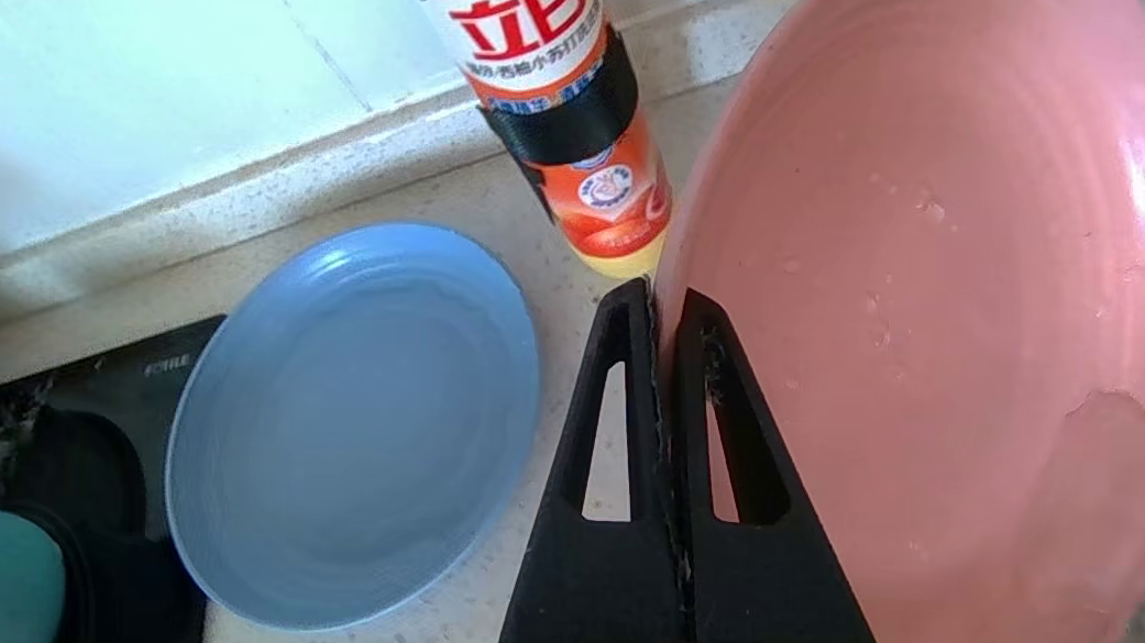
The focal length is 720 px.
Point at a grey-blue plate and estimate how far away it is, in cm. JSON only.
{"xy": [349, 428], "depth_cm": 37.5}
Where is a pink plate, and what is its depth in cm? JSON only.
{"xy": [954, 296], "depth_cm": 19.2}
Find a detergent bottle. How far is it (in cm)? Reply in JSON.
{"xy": [547, 76], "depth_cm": 24.6}
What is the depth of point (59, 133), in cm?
39.0
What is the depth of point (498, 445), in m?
0.33
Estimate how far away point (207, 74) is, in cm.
37.2
